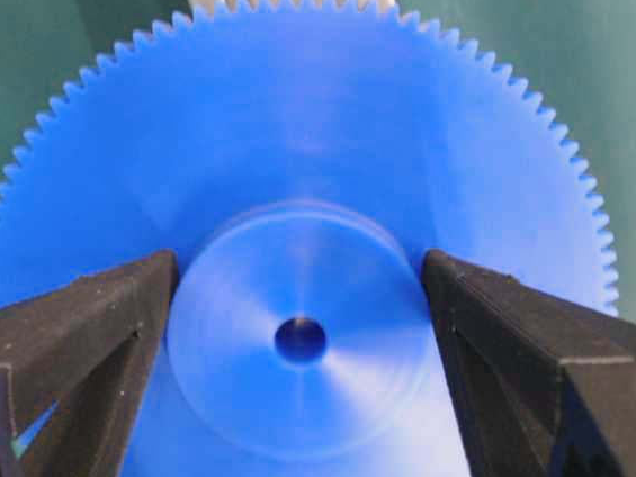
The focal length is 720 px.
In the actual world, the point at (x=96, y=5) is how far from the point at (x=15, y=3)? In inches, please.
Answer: Straight line: 1.2 inches.
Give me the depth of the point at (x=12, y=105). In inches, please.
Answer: 10.3 inches from the camera.
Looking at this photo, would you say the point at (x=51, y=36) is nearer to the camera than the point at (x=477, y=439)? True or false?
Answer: false
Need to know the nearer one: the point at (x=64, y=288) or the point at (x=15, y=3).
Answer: Going with the point at (x=64, y=288).
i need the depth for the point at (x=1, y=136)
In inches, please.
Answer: 10.5 inches, roughly.
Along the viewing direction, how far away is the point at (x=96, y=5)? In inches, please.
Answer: About 9.7 inches from the camera.
